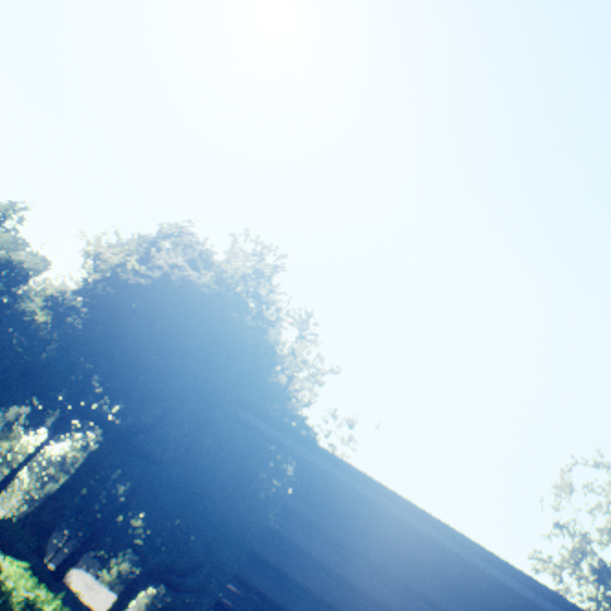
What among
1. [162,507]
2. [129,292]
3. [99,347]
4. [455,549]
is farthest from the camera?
[162,507]

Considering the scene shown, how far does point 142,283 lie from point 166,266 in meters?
3.09

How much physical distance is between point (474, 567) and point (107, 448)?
5612 cm

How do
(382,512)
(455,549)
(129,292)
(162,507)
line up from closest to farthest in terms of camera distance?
(455,549) < (382,512) < (129,292) < (162,507)

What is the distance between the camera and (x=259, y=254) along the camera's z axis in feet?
178

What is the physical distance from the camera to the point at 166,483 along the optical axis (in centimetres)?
5846

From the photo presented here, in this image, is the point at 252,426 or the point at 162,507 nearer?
the point at 252,426

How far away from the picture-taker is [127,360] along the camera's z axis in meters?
54.9

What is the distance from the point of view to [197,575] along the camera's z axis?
70.7m

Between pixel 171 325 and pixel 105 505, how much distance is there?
23.8 meters

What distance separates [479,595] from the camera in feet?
17.8

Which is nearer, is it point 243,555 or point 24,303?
point 243,555

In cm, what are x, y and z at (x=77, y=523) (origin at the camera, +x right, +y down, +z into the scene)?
(-2264, 2214, 6992)

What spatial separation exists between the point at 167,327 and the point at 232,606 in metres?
47.3

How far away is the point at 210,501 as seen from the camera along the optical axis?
62.1 meters

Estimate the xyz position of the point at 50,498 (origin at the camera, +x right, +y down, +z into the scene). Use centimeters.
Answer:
(-1992, 1519, 5479)

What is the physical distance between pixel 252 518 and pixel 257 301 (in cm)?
2368

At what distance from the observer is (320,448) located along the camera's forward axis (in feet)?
16.9

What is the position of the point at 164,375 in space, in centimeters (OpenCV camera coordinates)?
(-1074, 524, 5118)

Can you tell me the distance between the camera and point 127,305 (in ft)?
169

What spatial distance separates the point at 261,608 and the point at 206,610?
7371cm

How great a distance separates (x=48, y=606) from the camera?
2150 centimetres

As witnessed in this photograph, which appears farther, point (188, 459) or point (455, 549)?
point (188, 459)
